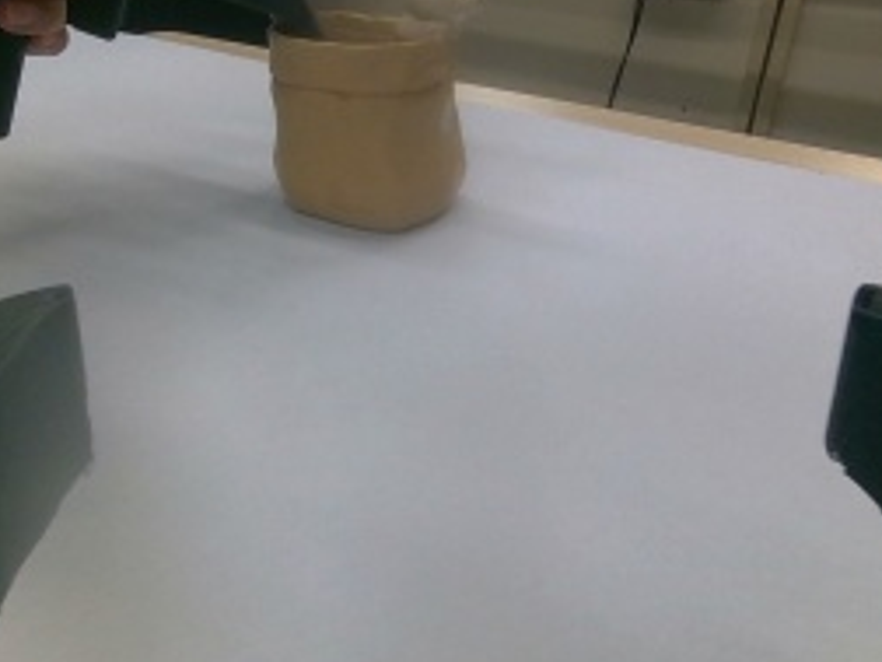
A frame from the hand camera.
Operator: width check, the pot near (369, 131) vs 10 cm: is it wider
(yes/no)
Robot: no
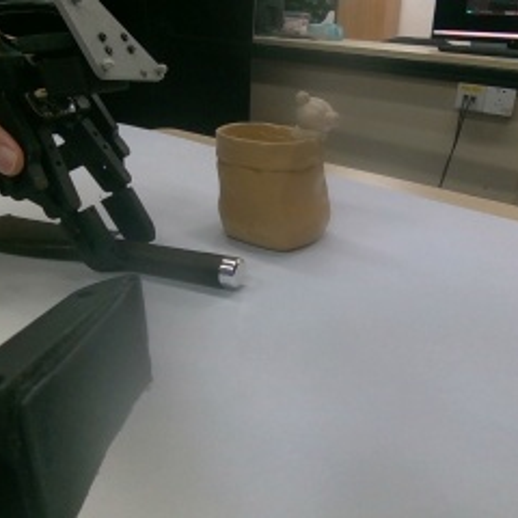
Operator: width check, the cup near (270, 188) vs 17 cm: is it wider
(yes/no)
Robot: no
